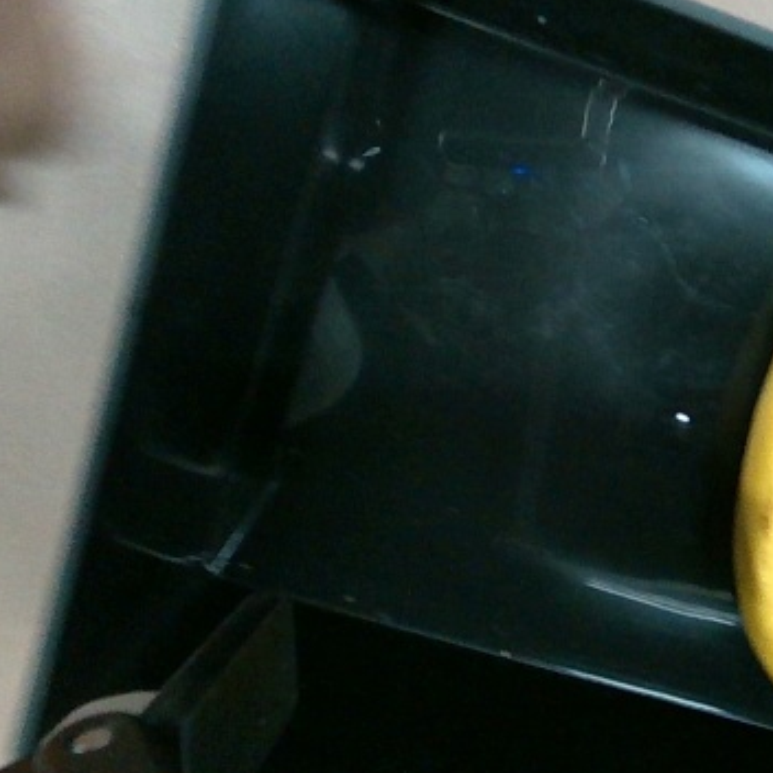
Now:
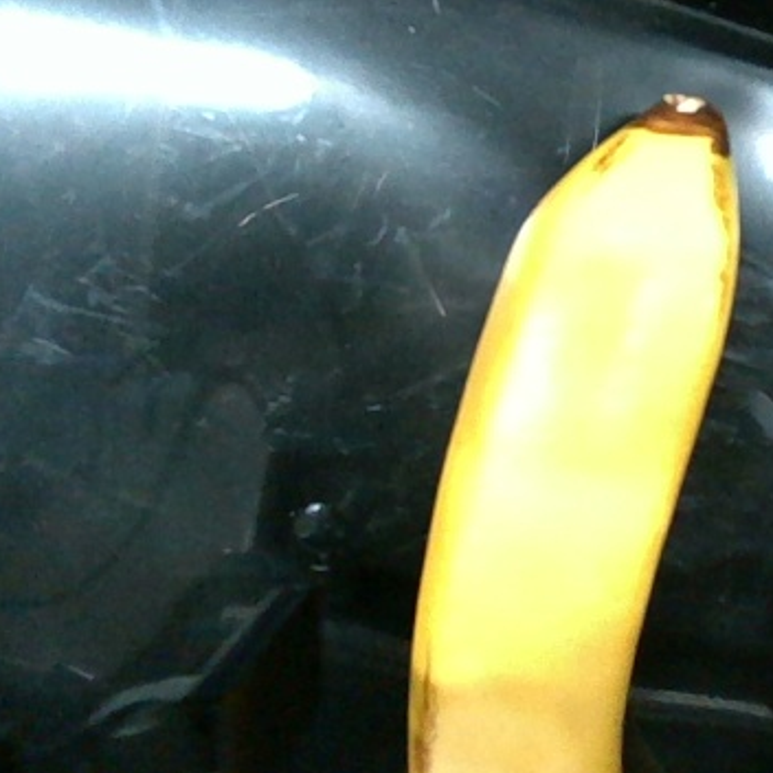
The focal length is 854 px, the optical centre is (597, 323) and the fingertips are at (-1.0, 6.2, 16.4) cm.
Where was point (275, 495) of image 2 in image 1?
[658, 409]
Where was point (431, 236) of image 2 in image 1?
[747, 282]
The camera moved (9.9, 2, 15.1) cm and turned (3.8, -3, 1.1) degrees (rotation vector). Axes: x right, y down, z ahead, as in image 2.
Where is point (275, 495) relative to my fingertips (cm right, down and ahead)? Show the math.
Same point in image 1: (658, 409)
Lens distortion: small
Without the rotation = (658, 409) rotated by (-3.8, 3, -1.1) degrees = (706, 466)
Disparity in x = 706 - 275 = 431 px
Pixels from centre = 706 - 597 = 109 px
Depth = (focal length * move right - pixels from centre * move ahead) / disparity = (854 * 9.9 - 109 * 15.1) / 431 = (8454.6 - 1645.9) / 431 = 6808.7 / 431 = 15.8 cm
Right of the camera = (x - centre x) * depth / focal length = (275 - 597) * 15.8 / 854 = -6.0 cm
Down from the camera = (y - centre y) * depth / focal length = (495 - 323) * 15.8 / 854 = 3.2 cm
From the fingertips = (right, down, depth) - fingertips = (-6.0, 3.2, 15.8) - (-1.0, 6.2, 16.4) = (-5.0, -3.0, -0.6) cm
Between the fingers? no
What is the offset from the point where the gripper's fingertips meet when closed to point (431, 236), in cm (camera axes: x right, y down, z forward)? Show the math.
Same point in image 1: (747, 282)
Lens distortion: small
Without the rotation = (747, 282) rotated by (-3.8, 3, -1.1) degrees = (793, 335)
Disparity in x = 793 - 431 = 362 px
Pixels from centre = 793 - 597 = 196 px
Depth = (focal length * move right - pixels from centre * move ahead) / disparity = (854 * 9.9 - 196 * 15.1) / 362 = (8454.6 - 2959.6) / 362 = 5495 / 362 = 15.2 cm
Right of the camera = (x - centre x) * depth / focal length = (431 - 597) * 15.2 / 854 = -3.0 cm
Down from the camera = (y - centre y) * depth / focal length = (236 - 323) * 15.2 / 854 = -1.5 cm
From the fingertips = (right, down, depth) - fingertips = (-3.0, -1.5, 15.2) - (-1.0, 6.2, 16.4) = (-2.0, -7.7, -1.2) cm
Between the fingers? no
